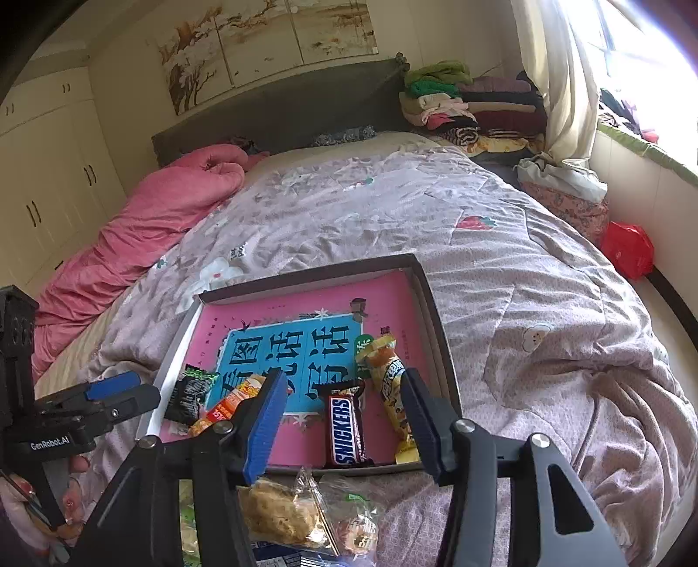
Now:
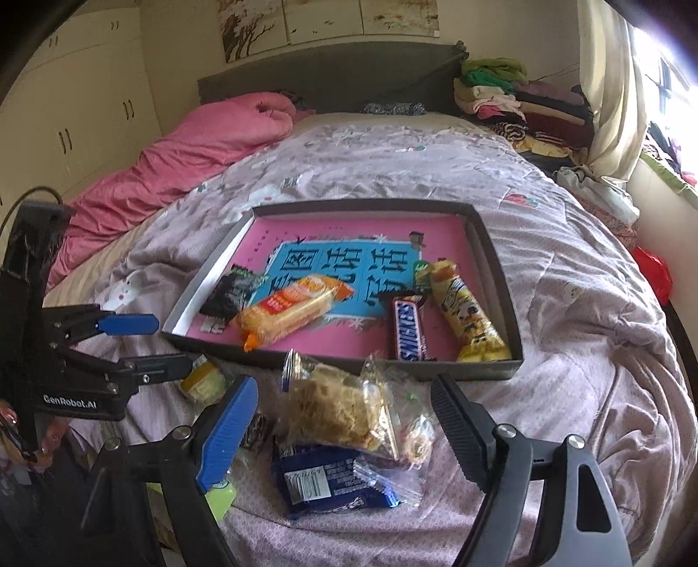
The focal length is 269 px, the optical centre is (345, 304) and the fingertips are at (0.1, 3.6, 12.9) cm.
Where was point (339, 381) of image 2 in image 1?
[276, 495]
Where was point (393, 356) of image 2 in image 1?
[329, 461]
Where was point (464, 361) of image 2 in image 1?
[399, 460]
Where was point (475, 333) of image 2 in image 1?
[410, 429]
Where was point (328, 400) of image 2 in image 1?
[267, 513]
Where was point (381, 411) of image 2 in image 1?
[316, 518]
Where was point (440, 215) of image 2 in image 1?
[383, 272]
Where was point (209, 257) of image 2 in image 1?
[165, 357]
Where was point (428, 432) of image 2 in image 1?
[368, 528]
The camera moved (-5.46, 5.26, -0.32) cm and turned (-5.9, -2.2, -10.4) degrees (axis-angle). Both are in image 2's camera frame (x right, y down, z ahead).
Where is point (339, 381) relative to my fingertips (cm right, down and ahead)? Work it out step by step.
Match in image 1: (276, 495)
Lens distortion: too large to triangulate
Depth ~ 14.6 cm
Right of the camera = (x - centre x) * depth / focal length = (339 - 345) * 14.6 / 269 = -0.3 cm
Down from the camera = (y - centre y) * depth / focal length = (381 - 304) * 14.6 / 269 = 4.2 cm
Offset = (right, down, depth) - fingertips = (-0.3, 4.2, 14.6) - (0.1, 3.6, 12.9) = (-0.4, 0.6, 1.7) cm
Would closing now pinch that exact spot? maybe
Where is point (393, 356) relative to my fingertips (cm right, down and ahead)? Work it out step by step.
Match in image 1: (329, 461)
Lens distortion: too large to triangulate
Depth ~ 18.1 cm
Right of the camera = (x - centre x) * depth / focal length = (393 - 345) * 18.1 / 269 = 3.2 cm
Down from the camera = (y - centre y) * depth / focal length = (356 - 304) * 18.1 / 269 = 3.5 cm
Offset = (right, down, depth) - fingertips = (3.2, 3.5, 18.1) - (0.1, 3.6, 12.9) = (3.1, -0.1, 5.2) cm
Would closing now pinch that exact spot? no
